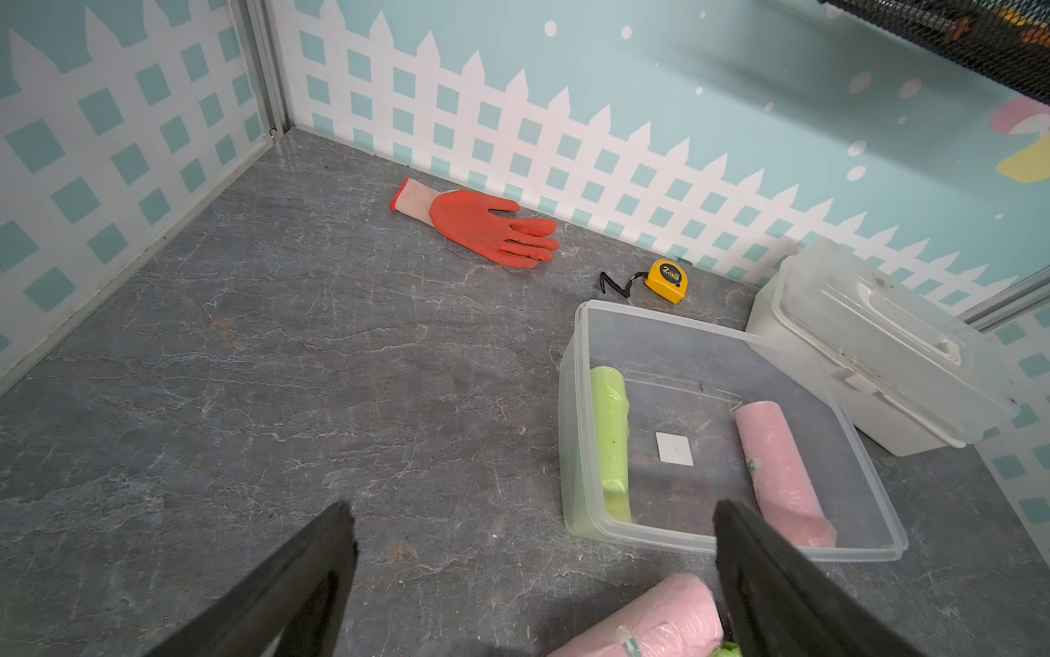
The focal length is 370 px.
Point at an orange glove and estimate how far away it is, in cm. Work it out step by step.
Location: (512, 240)
Edges: (404, 182), (552, 256)
Size in the image = √((552 − 404)² + (256 − 182)²) = 165 px
Physical size ≈ 22.4 cm
Depth = focal length × physical size ÷ size in the image = 370 × 22.4 ÷ 165 = 50.2 cm
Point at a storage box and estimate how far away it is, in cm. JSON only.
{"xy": [698, 368], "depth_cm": 44.6}
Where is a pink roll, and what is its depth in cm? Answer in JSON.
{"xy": [785, 494], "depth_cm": 36.7}
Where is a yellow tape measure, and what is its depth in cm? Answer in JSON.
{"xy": [665, 277], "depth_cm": 53.4}
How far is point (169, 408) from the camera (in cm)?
29.2
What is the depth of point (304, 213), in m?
0.440
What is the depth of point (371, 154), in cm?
58.4
